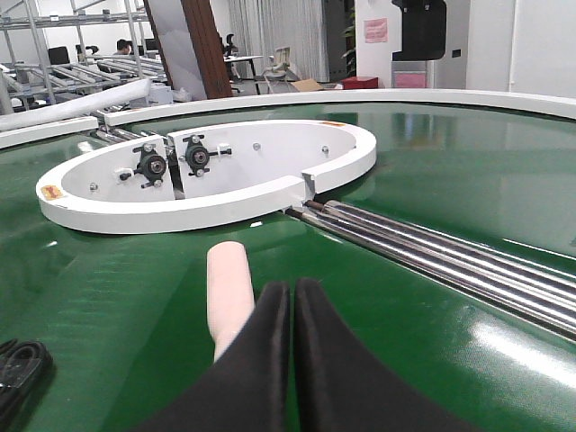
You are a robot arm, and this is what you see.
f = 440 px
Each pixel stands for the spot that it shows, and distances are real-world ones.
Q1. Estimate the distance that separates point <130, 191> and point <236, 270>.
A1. 70.2 cm

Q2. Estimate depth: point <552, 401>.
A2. 30.0 cm

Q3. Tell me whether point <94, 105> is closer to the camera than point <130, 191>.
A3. nope

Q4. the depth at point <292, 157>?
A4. 112.0 cm

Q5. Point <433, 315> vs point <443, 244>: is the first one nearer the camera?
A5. yep

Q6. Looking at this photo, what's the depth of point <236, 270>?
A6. 39.1 cm

